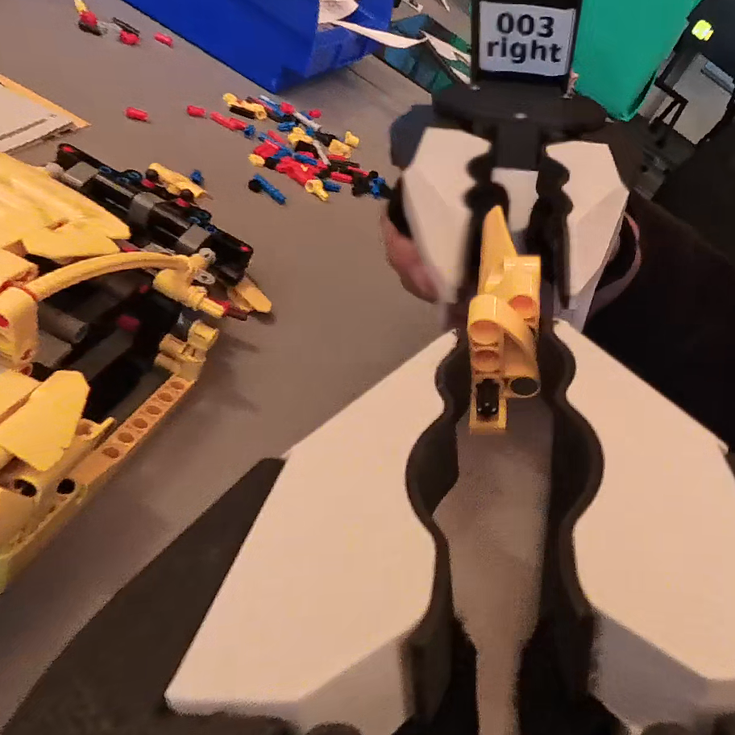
The front-to-back separation from the spot at (545, 668) back to the spot at (518, 533) is 6 cm.
The front-to-back separation from the spot at (80, 575) back to the spot at (303, 88) is 37 cm.
Relative to the camera, the spot at (166, 295) sits at a depth of 25 cm.
The camera sees the spot at (475, 621) at a depth of 24 cm.
